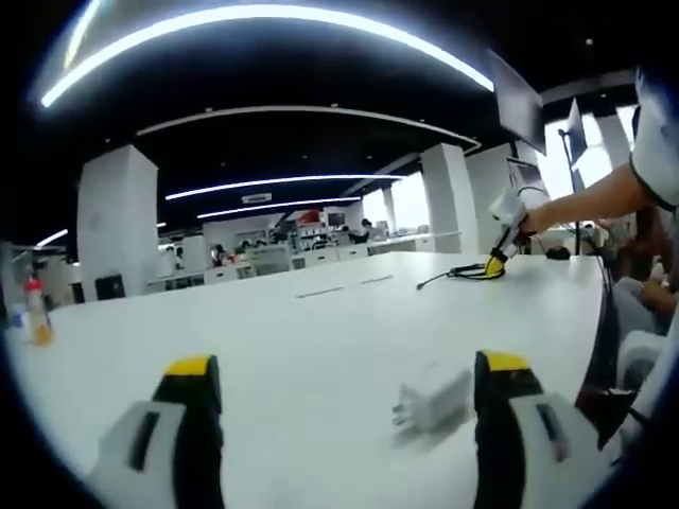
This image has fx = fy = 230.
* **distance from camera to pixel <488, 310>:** 1 ft
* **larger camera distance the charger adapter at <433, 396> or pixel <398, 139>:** pixel <398, 139>
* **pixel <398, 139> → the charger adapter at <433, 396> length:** 16 ft
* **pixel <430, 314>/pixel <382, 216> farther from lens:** pixel <382, 216>
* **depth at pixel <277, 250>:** 7 ft
